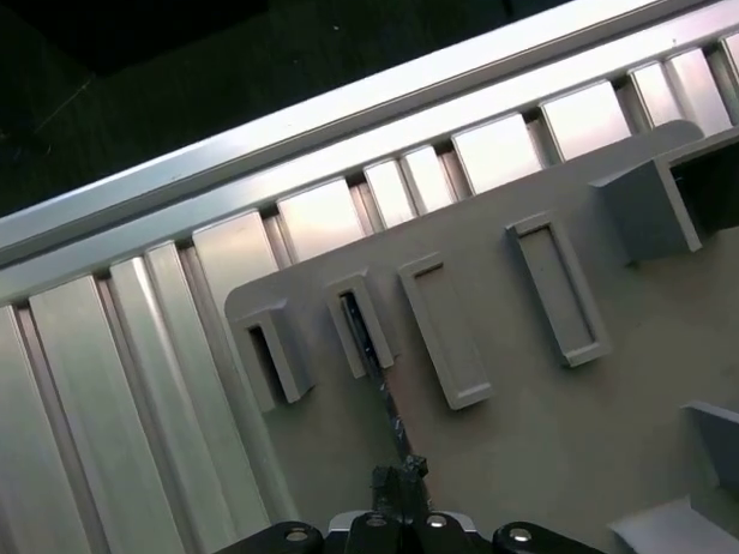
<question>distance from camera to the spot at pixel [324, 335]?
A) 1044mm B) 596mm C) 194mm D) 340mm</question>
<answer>C</answer>
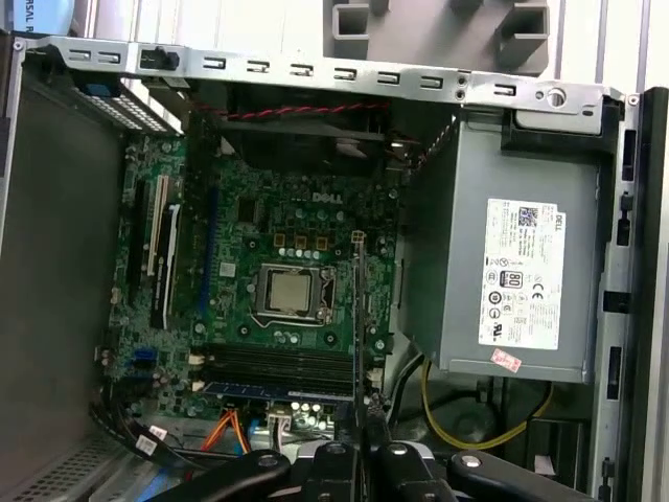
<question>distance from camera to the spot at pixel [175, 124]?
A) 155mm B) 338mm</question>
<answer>B</answer>
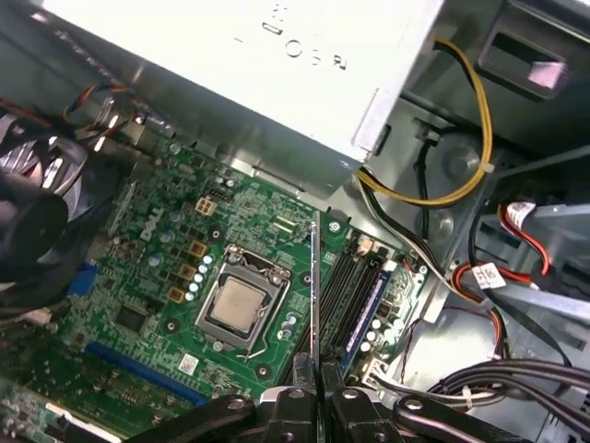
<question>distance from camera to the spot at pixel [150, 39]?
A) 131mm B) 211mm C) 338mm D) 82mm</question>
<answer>A</answer>
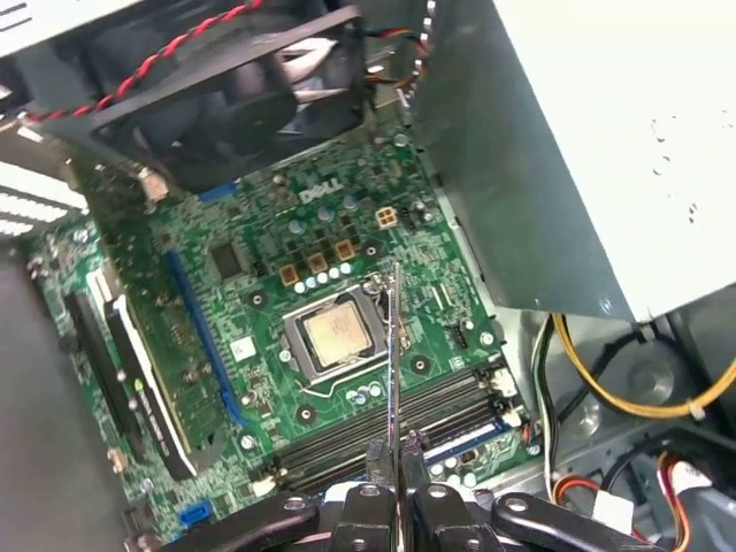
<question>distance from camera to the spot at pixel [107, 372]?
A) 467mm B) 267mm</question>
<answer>B</answer>
